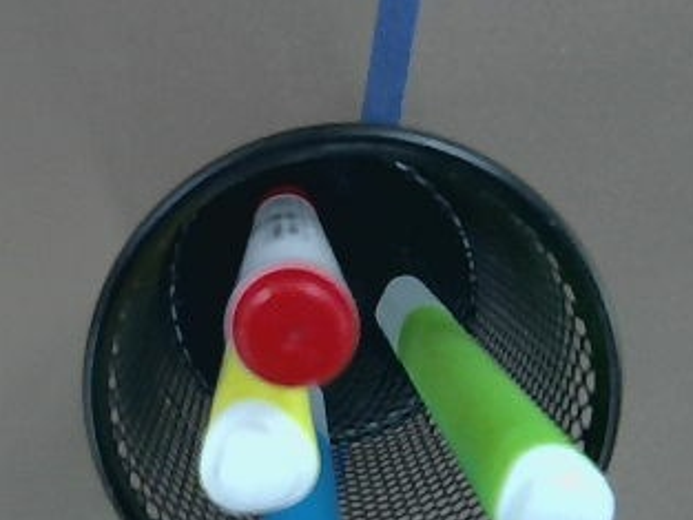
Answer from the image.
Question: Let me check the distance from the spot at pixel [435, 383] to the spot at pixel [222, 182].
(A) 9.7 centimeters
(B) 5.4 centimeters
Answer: (B) 5.4 centimeters

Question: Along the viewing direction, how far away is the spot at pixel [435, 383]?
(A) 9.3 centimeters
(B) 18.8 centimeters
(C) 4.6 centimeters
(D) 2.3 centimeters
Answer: (B) 18.8 centimeters

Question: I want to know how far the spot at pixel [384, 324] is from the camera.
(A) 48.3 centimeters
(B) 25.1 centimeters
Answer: (B) 25.1 centimeters

